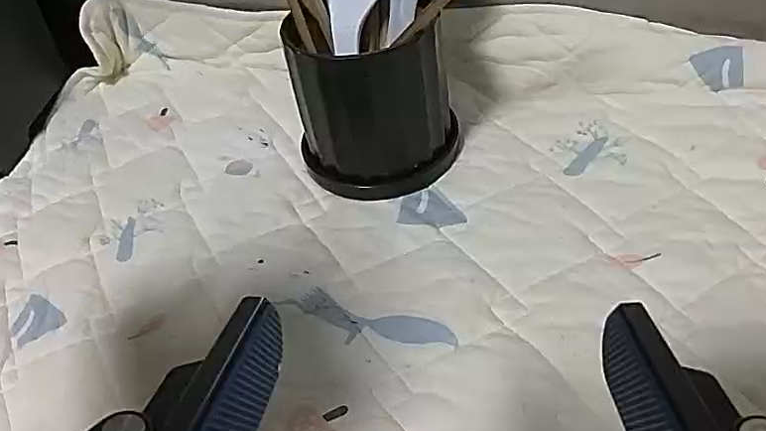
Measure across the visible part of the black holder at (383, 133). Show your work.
True span ≈ 9.6 cm
Edges: (300, 114), (447, 88)
Span in pixels = √((447 − 300)² + (114 − 88)²) = 149 px
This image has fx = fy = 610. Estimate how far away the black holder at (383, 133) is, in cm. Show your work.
Depth = focal length × true span ÷ span in pixels = 610 × 9.6 ÷ 149 = 39.3 cm
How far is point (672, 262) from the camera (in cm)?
34.0
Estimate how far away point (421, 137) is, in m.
0.397
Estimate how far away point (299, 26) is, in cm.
38.5
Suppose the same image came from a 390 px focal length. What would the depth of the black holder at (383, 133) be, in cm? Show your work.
Depth = focal length × true span ÷ span in pixels = 390 × 9.6 ÷ 149 = 25.1 cm
